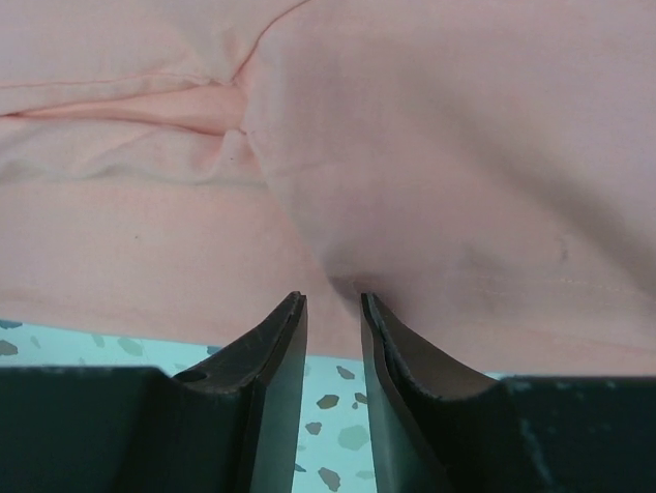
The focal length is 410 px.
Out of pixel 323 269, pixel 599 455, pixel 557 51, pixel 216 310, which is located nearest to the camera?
pixel 599 455

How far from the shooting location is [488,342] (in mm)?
172

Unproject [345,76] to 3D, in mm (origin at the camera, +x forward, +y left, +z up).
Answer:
(134, -6, 56)

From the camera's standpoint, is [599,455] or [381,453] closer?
[599,455]

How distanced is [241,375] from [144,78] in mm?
129

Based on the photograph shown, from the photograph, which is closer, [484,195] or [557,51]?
[557,51]

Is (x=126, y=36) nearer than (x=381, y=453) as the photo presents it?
No

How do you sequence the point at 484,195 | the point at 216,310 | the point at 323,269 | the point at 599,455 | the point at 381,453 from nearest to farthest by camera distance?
1. the point at 599,455
2. the point at 381,453
3. the point at 484,195
4. the point at 323,269
5. the point at 216,310

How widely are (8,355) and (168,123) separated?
0.653 feet

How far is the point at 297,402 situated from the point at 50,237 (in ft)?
0.525

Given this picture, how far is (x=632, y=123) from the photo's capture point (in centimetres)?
12.5

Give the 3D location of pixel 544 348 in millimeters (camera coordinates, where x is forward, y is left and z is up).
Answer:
(168, -92, -43)

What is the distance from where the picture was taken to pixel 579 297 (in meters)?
0.154

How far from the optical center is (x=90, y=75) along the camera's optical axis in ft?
0.514

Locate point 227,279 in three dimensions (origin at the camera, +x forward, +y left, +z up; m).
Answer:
(0.191, 0.047, -0.015)

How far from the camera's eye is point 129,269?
19.6cm

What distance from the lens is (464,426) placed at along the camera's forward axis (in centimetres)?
4.2

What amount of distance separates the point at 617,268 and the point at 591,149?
0.158 feet

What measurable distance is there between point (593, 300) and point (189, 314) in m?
0.179

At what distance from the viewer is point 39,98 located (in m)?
0.164

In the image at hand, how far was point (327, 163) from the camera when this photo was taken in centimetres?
14.3

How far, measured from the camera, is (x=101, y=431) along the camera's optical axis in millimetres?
31

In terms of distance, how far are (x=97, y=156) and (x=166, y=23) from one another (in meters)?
0.060
